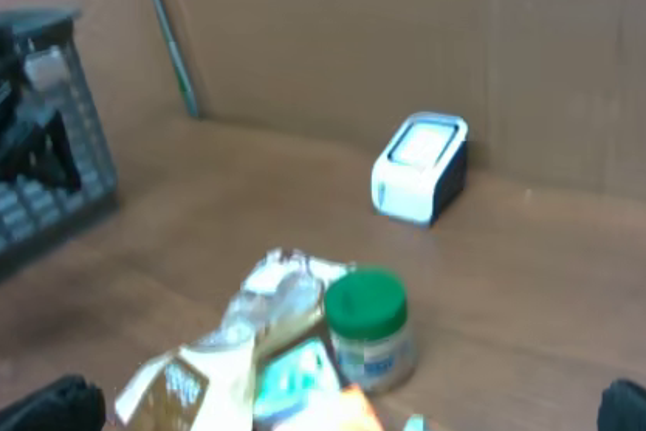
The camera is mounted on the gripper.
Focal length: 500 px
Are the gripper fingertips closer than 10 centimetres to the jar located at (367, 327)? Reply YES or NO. NO.
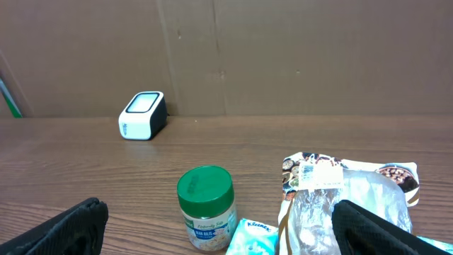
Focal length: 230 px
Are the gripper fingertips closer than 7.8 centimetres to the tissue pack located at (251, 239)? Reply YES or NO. NO.
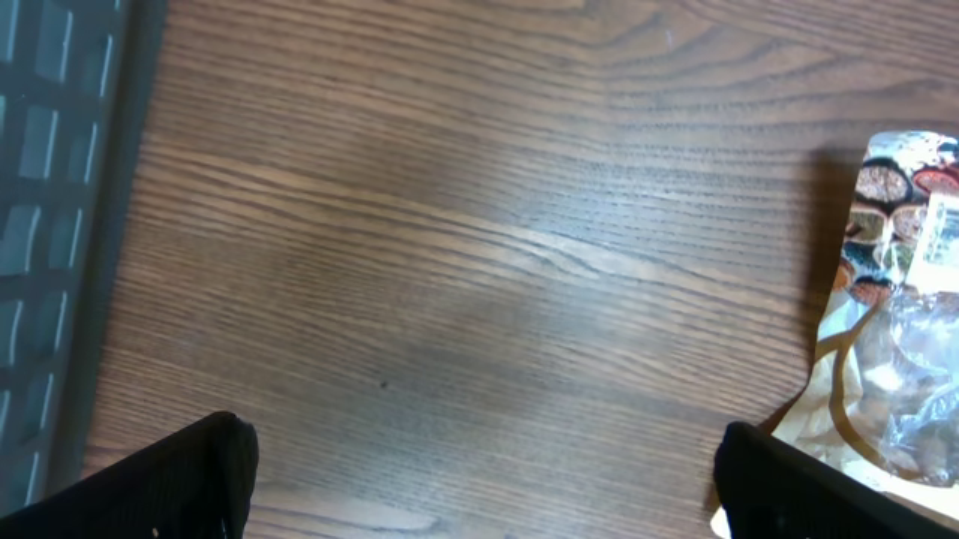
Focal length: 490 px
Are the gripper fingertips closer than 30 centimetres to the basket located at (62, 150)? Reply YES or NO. YES.
